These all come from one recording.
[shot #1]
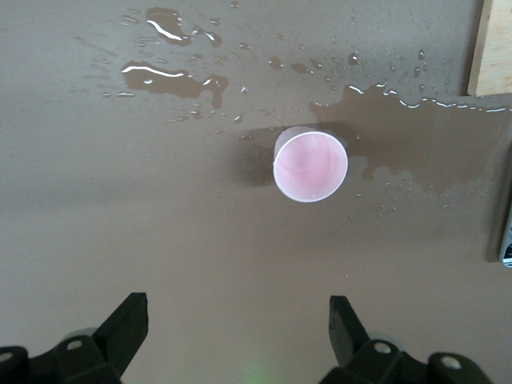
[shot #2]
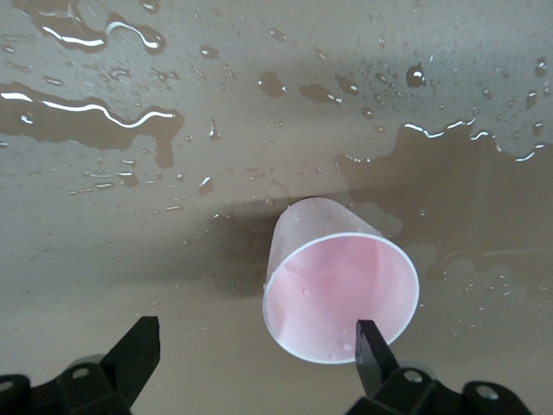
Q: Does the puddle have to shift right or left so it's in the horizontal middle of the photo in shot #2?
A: Right.
